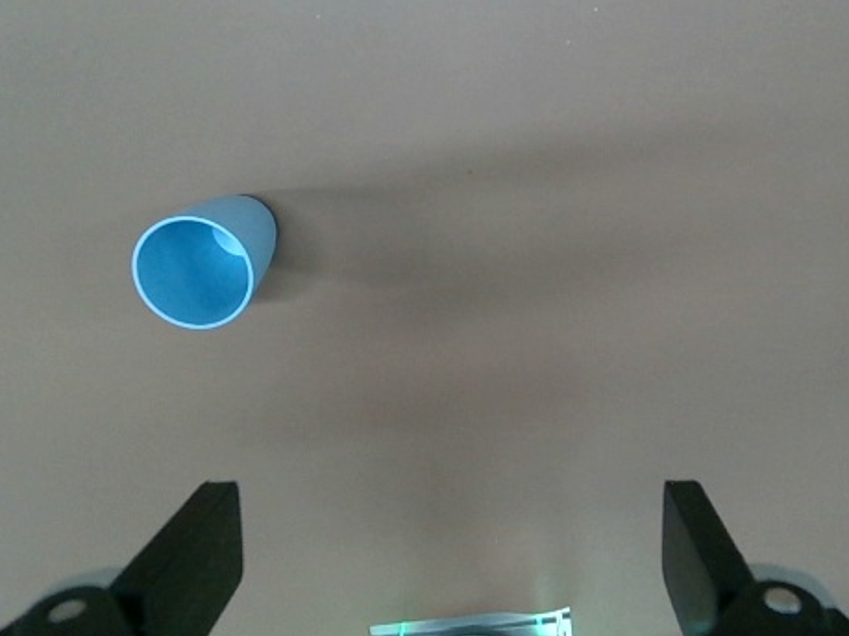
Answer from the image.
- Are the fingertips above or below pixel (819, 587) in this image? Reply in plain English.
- In the image, the fingertips are above pixel (819, 587).
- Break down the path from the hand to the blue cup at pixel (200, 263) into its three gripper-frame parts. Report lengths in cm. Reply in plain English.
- Move 21 cm to the left, 0 cm up and 37 cm forward.
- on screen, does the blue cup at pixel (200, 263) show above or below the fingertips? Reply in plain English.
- The blue cup at pixel (200, 263) appears above the fingertips in the image.
